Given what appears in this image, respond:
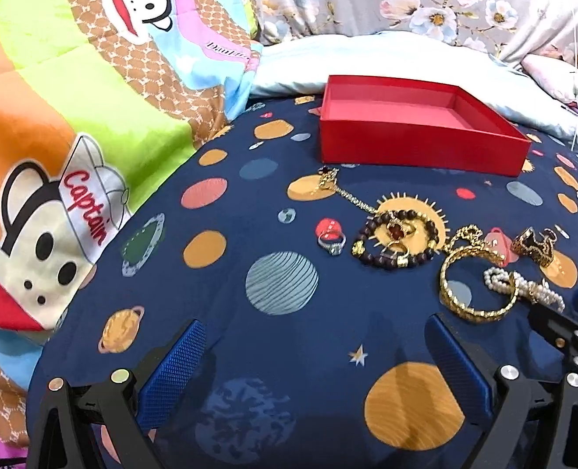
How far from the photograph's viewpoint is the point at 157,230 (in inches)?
8.97

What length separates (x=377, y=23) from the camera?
2.860 feet

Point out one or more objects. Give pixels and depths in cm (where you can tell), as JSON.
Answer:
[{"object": "dark bead bracelet", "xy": [396, 239]}, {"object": "red open box", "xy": [418, 138], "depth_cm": 22.9}, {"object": "silver ring", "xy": [332, 241]}, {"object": "colourful monkey-print quilt", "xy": [50, 130]}, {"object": "pearl bracelet", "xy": [523, 287]}, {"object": "gold bangle", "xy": [475, 287]}]

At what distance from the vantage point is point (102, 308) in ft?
0.557

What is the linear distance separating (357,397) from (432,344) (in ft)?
0.160

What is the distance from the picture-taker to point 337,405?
11.4cm

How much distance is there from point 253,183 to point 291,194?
4.5 cm

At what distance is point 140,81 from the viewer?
0.988 feet

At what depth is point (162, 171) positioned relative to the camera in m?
0.300

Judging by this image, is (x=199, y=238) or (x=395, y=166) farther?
(x=395, y=166)

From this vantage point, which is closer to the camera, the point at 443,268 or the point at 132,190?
the point at 443,268

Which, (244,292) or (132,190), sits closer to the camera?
(244,292)

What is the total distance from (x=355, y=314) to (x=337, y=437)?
0.073 metres

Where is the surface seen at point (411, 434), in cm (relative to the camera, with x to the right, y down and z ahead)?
(5.8, 9.9, 9.5)

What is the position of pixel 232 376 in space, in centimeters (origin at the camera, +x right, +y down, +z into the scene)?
(-3.2, 7.8, 13.1)

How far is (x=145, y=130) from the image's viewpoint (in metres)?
0.270

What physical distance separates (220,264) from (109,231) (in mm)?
158

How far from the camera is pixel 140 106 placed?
0.930 feet
